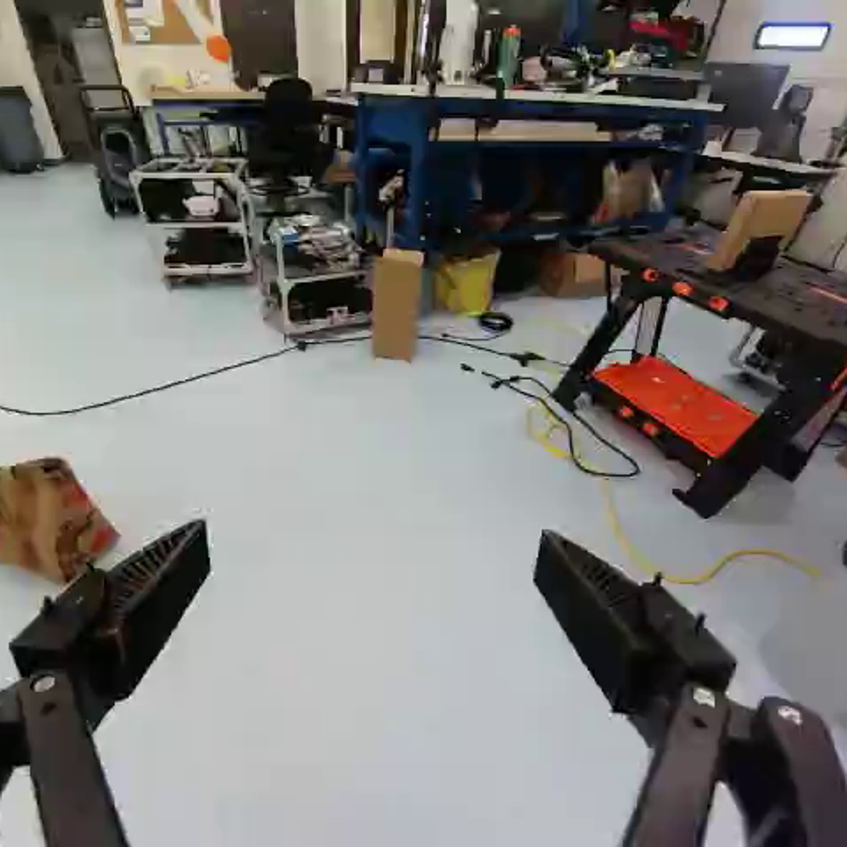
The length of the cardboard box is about 0.48 meters.
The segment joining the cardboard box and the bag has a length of 1.52 meters.
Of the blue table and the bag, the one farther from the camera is the blue table.
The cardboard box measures 0.21 meters across.
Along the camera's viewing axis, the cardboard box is 1.91 meters out.
